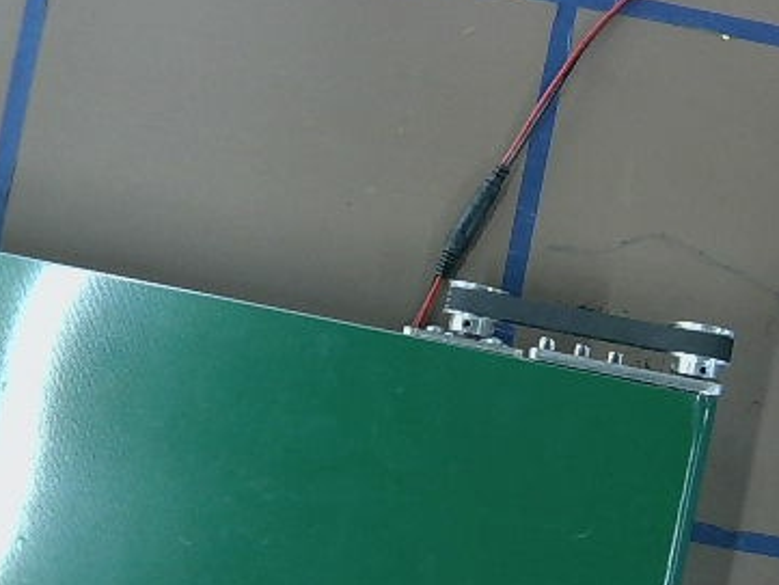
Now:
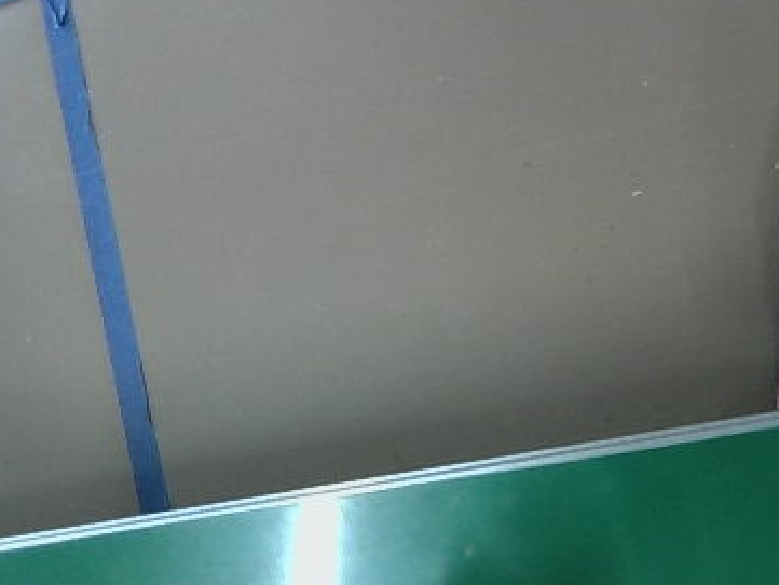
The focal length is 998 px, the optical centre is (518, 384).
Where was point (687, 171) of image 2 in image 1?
[404, 189]
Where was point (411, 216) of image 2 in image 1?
[230, 146]
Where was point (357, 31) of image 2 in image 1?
[242, 22]
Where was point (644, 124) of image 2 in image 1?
[390, 152]
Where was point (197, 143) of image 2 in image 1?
[112, 43]
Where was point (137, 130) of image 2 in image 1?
[75, 17]
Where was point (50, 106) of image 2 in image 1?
out of view
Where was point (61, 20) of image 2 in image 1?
out of view
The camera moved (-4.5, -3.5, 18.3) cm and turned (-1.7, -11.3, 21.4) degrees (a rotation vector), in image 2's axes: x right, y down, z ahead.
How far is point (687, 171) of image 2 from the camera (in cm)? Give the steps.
In image 1: (404, 189)
Lens distortion: small
Without the rotation = (404, 189) rotated by (1.7, 11.3, -21.4) degrees = (528, 179)
Shift in x = 528 - 687 = -159 px
Pixels from centre = 528 - 518 = 10 px
Depth = (focal length * move right - pixels from centre * move ahead) / shift = (998 * (-4.5) - 10 * 18.3) / (-159) = (-4491 - 183) / (-159) = -4674 / (-159) = 29.4 cm
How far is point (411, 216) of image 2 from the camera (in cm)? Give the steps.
In image 1: (230, 146)
Lens distortion: small
Without the rotation = (230, 146) rotated by (1.7, 11.3, -21.4) degrees = (360, 208)
Shift in x = 360 - 411 = -51 px
Pixels from centre = 360 - 518 = -158 px
Depth = (focal length * move right - pixels from centre * move ahead) / shift = (998 * (-4.5) - (-158) * 18.3) / (-51) = (-4491 - (-2891.4)) / (-51) = -1599.6 / (-51) = 31.4 cm
